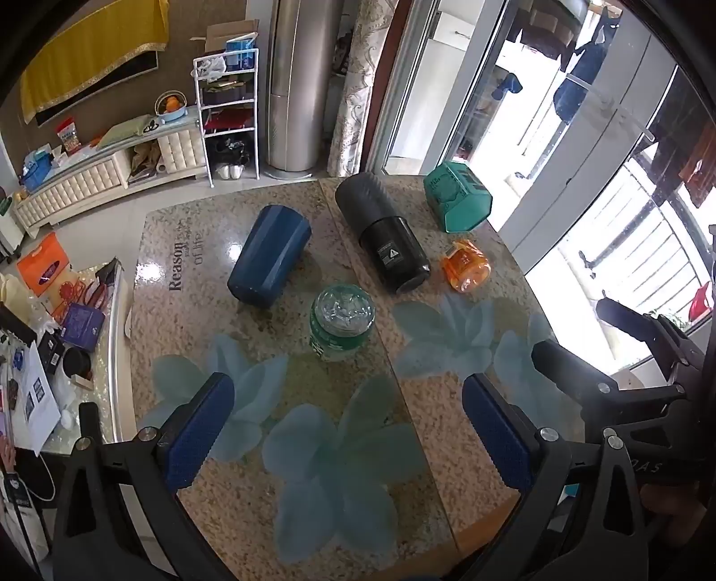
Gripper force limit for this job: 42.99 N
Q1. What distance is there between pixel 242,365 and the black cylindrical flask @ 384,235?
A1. 232 millimetres

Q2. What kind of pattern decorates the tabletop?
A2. Large pale blue-green flowers

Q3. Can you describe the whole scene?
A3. Several containers sit on a speckled brown tabletop with a flower pattern, including a dark blue cup, a black flask, a green-tinted jar, a teal box and an orange item. Black gripper arms reach in from the bottom and right. Behind the table are a white shelf rack, a low cabinet and glass doors opening onto a bright balcony with hanging clothes.

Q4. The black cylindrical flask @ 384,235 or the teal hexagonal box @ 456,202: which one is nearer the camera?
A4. the black cylindrical flask

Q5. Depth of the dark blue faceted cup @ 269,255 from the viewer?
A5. 302 millimetres

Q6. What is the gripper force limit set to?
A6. 42.99 N

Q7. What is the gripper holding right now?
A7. Nothing

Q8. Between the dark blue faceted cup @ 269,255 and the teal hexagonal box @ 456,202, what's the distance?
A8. 293 millimetres

